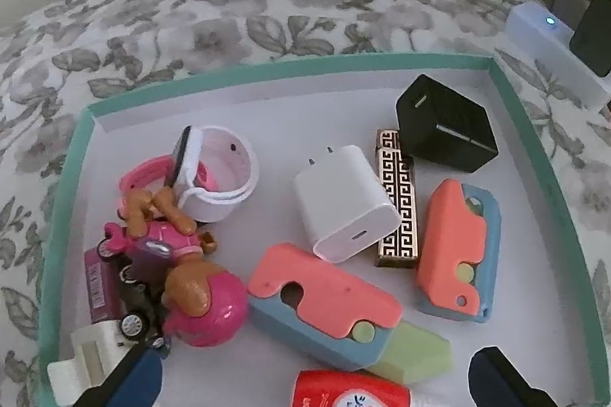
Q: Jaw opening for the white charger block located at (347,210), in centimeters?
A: approx. 4.0 centimeters
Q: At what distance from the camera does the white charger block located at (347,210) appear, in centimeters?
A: approx. 16.6 centimeters
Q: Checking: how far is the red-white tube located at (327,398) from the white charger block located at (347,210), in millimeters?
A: approx. 83 millimeters
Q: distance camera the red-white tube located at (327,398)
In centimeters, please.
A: approx. 14.9 centimeters
